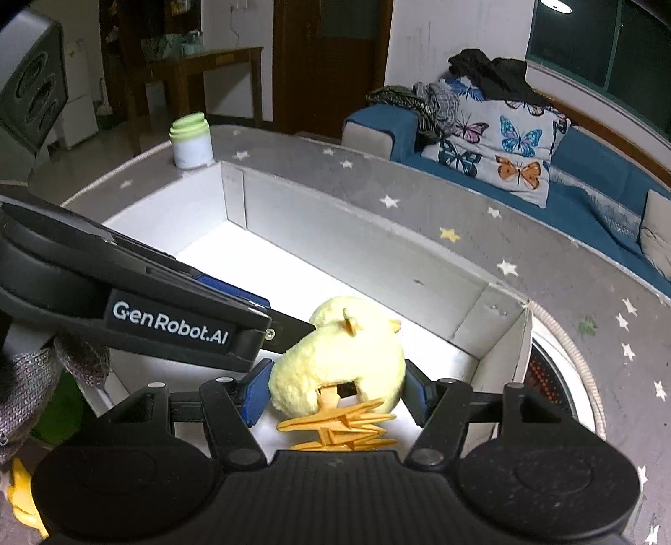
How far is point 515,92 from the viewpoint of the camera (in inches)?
40.75

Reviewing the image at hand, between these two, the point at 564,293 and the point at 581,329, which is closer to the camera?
the point at 581,329

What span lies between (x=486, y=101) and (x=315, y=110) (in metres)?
1.416

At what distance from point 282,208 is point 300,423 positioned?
0.183 metres

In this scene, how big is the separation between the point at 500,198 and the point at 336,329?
4.131 ft

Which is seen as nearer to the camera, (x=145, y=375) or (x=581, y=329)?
(x=145, y=375)

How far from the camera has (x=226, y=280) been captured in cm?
25.0

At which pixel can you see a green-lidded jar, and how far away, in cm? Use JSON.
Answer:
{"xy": [191, 140], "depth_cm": 38.0}

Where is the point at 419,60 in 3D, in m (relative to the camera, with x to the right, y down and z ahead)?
(0.485, -1.323, 1.391)

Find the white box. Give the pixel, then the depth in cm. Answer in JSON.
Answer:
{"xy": [357, 234], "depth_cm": 21.9}

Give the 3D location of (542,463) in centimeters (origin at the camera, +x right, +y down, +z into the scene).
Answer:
(4.1, 3.5, 4.5)

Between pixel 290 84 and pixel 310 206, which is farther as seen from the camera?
pixel 290 84

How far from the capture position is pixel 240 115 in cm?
225.9

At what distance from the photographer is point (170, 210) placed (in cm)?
23.8

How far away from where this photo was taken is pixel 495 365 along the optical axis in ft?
0.565

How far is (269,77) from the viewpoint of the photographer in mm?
1911

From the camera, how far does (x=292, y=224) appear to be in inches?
9.90

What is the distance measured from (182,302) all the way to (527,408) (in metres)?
0.098

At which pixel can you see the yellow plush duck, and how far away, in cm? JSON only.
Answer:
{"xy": [339, 356], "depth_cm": 11.4}

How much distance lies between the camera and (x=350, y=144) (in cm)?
108.9
